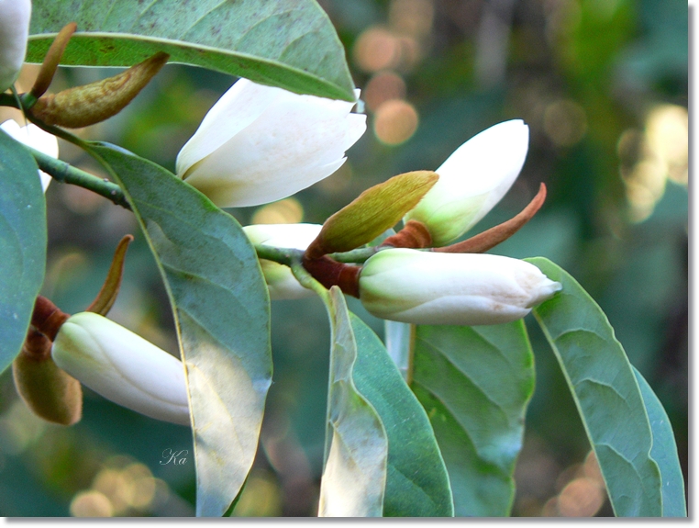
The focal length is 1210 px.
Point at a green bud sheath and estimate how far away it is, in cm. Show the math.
Pixel: (47, 386)
Opposite edges: (22, 347), (74, 422)
Apparent size = √((74 − 22)² + (422 − 347)²) = 91 px
True size ≈ 1.8 cm
Depth = focal length × true size ÷ apparent size = 1210 × 1.8 ÷ 91 = 23.9 cm
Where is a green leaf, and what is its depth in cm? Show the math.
Pixel: (208, 319)
Opposite edges: (161, 167), (238, 489)
Apparent size = √((238 − 161)² + (489 − 167)²) = 331 px
True size ≈ 5.5 cm
Depth = focal length × true size ÷ apparent size = 1210 × 5.5 ÷ 331 = 20.1 cm
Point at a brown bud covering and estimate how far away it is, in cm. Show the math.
Pixel: (97, 95)
Opposite edges: (42, 119), (169, 57)
Apparent size = √((169 − 42)² + (119 − 57)²) = 141 px
True size ≈ 2.3 cm
Depth = focal length × true size ÷ apparent size = 1210 × 2.3 ÷ 141 = 19.7 cm
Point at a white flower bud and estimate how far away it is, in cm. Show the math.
Pixel: (451, 287)
Opposite edges: (360, 284), (558, 289)
Apparent size = √((558 − 360)² + (289 − 284)²) = 198 px
True size ≈ 3.3 cm
Depth = focal length × true size ÷ apparent size = 1210 × 3.3 ÷ 198 = 20.2 cm
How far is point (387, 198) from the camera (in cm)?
20.5
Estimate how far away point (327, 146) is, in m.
0.22
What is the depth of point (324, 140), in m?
0.22
